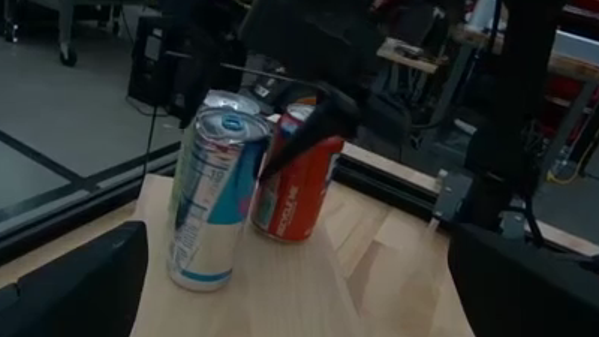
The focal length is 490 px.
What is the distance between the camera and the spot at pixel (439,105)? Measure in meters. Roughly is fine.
Roughly 3.14 m.
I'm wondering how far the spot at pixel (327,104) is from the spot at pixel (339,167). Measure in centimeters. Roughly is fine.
Just about 46 cm.
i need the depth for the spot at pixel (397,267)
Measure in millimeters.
Close to 593 mm.
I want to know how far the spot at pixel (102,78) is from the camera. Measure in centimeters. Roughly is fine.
It's about 339 cm away.
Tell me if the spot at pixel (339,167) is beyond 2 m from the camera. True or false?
False.
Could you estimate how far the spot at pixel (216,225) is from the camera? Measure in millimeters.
Looks like 350 mm.
